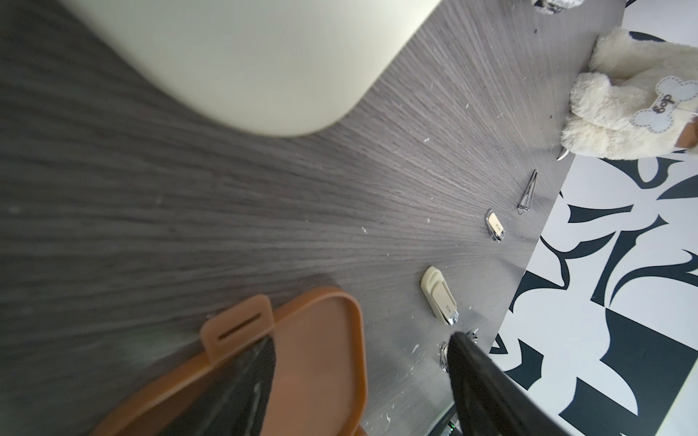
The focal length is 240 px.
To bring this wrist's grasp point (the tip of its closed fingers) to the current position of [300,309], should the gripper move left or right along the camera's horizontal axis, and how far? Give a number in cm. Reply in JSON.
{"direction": "left", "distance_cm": 2.2}

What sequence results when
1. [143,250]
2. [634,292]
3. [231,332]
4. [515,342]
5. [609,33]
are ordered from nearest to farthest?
[143,250] → [231,332] → [609,33] → [634,292] → [515,342]

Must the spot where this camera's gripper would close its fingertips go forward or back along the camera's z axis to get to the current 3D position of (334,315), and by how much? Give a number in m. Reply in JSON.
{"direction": "forward", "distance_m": 0.021}

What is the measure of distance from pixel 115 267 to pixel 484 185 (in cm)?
23.1

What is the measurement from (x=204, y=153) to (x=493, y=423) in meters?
0.103

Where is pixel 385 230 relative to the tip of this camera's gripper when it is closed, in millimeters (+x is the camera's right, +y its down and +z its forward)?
(16, -40, 35)

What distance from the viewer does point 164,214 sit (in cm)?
6.1

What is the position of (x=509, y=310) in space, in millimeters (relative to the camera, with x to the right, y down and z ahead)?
(418, 254, 662)

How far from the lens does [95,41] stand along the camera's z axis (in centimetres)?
4.6

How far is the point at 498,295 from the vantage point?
44.4cm

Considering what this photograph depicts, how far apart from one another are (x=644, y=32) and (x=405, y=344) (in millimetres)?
691

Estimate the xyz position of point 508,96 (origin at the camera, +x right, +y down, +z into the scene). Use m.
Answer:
(0.117, -0.081, 0.186)

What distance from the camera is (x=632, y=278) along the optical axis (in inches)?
20.72

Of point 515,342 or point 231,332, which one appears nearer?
point 231,332

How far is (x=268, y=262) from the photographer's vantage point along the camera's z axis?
3.41 inches

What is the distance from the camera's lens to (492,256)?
31.8 centimetres

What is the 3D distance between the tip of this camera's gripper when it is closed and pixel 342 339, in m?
0.033

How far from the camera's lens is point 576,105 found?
0.331 m

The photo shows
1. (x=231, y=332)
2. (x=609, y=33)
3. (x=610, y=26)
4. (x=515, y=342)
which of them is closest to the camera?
(x=231, y=332)

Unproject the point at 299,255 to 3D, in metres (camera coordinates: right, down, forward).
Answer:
(-0.022, 0.017, 0.095)

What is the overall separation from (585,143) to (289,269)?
46.6 centimetres

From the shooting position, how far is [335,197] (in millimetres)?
98

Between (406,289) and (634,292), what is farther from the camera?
(634,292)

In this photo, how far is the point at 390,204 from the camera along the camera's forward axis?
12.6cm

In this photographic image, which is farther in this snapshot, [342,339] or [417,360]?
[417,360]

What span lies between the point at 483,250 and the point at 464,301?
64 mm

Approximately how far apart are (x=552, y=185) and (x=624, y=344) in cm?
37.6
